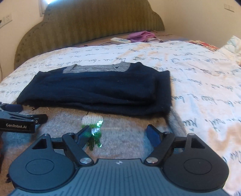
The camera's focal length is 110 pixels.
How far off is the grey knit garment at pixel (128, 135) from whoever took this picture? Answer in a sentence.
Measured from the camera, the grey knit garment at pixel (128, 135) is 0.140 m away.
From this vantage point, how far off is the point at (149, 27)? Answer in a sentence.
The point at (149, 27) has a depth from the camera of 1.357 m.
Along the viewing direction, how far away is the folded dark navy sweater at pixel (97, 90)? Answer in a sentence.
Along the camera's viewing axis, the folded dark navy sweater at pixel (97, 90) is 0.204 m out.
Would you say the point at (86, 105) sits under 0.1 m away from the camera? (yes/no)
no
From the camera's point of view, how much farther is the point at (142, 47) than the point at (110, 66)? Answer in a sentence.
The extra depth of the point at (142, 47) over the point at (110, 66) is 0.105 m.
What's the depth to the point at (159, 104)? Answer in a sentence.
The estimated depth of the point at (159, 104) from the camera is 0.167 m.
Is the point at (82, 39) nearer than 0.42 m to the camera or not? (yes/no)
no
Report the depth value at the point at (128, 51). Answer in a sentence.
The z-distance from the camera to the point at (128, 51) is 0.387 m.
